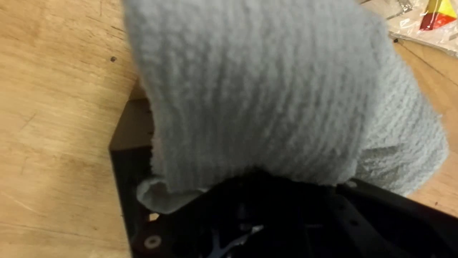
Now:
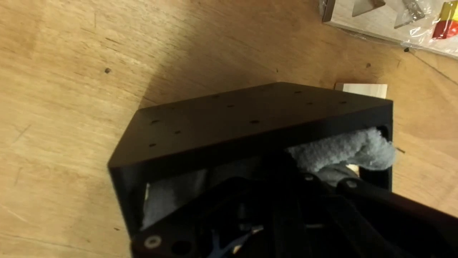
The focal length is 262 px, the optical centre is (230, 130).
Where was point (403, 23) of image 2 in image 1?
[394, 14]
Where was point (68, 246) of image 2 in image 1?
[75, 234]
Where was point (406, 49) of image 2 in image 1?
[396, 40]
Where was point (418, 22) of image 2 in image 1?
[407, 14]
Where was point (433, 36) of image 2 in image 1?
[420, 28]
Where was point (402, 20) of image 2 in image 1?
[393, 12]
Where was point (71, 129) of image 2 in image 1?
[77, 118]
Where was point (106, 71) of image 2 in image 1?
[112, 59]
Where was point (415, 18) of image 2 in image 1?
[405, 10]
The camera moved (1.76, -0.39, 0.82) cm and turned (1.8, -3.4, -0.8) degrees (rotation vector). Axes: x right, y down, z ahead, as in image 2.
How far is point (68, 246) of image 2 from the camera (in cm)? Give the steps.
In image 1: (75, 234)
Lens distortion: small
Corrected for the turn = (75, 234) rotated by (-1.8, 3.4, 0.8) degrees = (92, 238)
Shift in x = 92 - 68 = 24 px
Pixels from centre = 92 - 230 = -138 px
Depth = (focal length · move right - pixels from centre · move ahead) / shift = (262 · 1.76 - (-138) · 0.82) / 24 = (461.12 - (-113.16)) / 24 = 574.28 / 24 = 23.9 cm
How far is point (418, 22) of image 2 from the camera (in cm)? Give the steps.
In image 1: (407, 14)
Lens distortion: small
Corrected for the turn = (407, 14) rotated by (-1.8, 3.4, 0.8) degrees = (430, 22)
Shift in x = 430 - 418 = 12 px
Pixels from centre = 430 - 230 = 200 px
Depth = (focal length · move right - pixels from centre · move ahead) / shift = (262 · 1.76 - 200 · 0.82) / 12 = (461.12 - 164) / 12 = 297.12 / 12 = 24.8 cm
